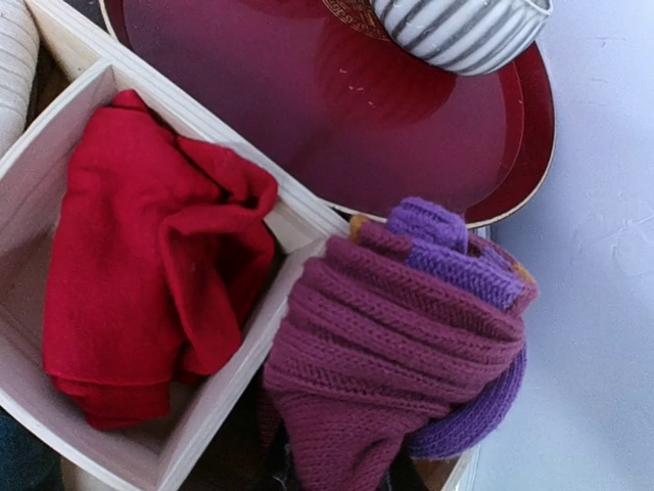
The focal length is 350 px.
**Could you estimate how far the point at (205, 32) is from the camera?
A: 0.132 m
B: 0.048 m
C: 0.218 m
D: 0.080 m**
A

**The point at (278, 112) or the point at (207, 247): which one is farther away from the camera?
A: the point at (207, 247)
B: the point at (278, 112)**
B

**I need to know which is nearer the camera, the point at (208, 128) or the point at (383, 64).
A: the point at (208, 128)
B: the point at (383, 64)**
A

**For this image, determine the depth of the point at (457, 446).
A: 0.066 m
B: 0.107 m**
A

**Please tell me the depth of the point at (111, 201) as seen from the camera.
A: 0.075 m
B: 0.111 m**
A

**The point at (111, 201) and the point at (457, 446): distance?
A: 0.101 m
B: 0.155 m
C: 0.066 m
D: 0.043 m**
A

